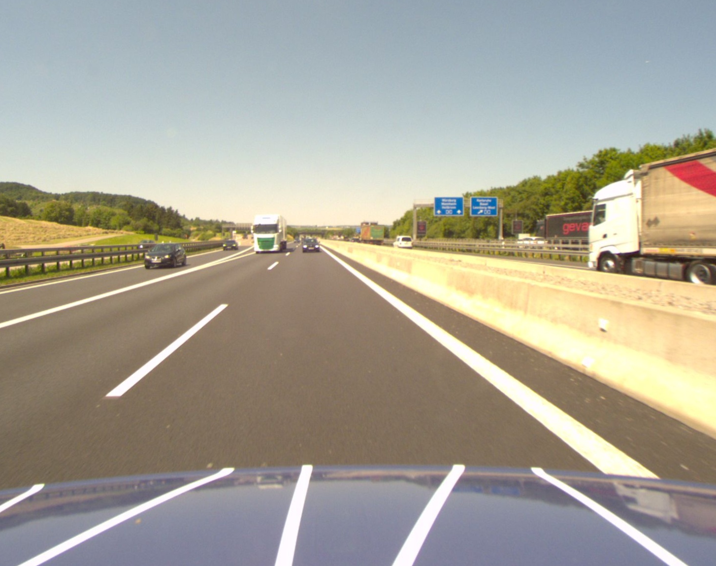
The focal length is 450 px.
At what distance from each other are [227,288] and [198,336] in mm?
7014

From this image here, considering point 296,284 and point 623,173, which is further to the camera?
point 623,173

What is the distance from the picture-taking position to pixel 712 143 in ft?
175

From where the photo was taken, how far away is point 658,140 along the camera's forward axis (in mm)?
62614

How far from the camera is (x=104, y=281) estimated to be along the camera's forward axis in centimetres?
1781

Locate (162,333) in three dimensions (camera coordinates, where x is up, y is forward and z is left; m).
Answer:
(-0.91, 7.79, 3.58)

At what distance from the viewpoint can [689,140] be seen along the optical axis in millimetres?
58034

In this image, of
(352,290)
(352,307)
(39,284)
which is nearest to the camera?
(352,307)

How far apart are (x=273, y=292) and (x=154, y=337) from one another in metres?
5.93

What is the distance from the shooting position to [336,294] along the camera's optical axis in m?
12.6

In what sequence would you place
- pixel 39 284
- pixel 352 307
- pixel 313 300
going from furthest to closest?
pixel 39 284 → pixel 313 300 → pixel 352 307

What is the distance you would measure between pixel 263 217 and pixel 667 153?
168ft

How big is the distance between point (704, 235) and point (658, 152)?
179 feet

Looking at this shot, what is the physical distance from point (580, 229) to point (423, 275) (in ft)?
133

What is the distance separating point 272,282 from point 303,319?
25.7ft

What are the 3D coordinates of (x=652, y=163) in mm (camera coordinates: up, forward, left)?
(14126, 55663, -33626)

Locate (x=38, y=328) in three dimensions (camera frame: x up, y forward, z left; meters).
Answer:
(-0.92, 8.38, 6.46)

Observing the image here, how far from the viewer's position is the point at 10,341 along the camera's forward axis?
7237mm

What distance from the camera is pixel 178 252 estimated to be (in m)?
24.7

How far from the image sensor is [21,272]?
18.4 m

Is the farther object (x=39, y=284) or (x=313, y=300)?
(x=39, y=284)

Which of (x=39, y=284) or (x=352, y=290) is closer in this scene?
(x=352, y=290)

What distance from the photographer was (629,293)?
8.45m
